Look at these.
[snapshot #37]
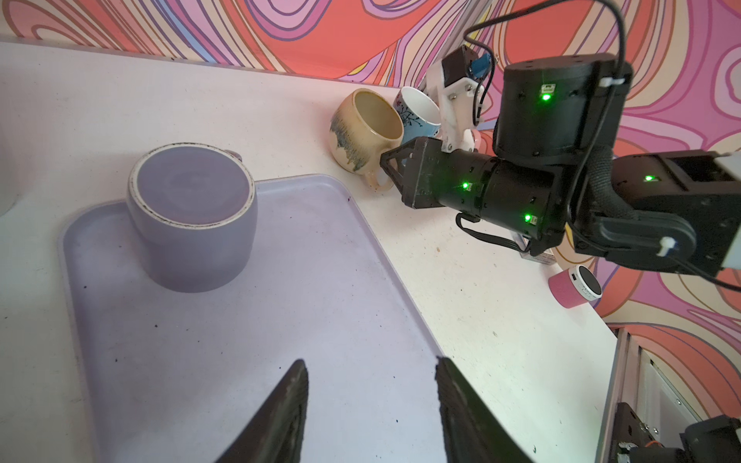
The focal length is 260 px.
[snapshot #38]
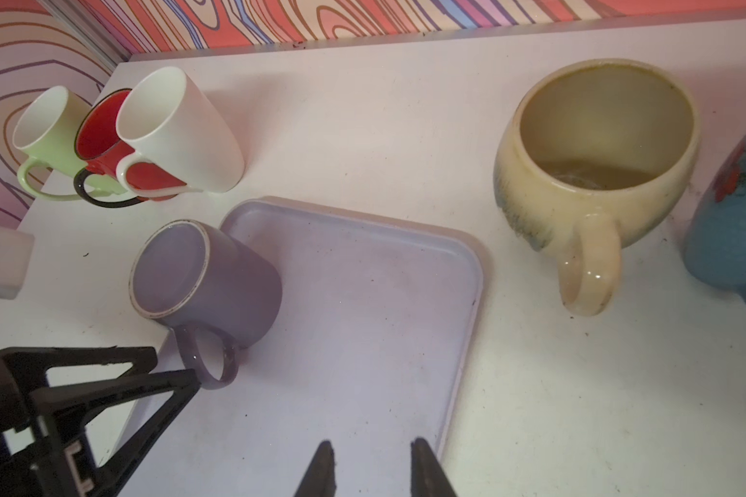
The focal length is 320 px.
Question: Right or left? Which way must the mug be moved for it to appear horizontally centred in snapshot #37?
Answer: right

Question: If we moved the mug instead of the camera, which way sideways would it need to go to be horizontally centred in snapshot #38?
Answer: right

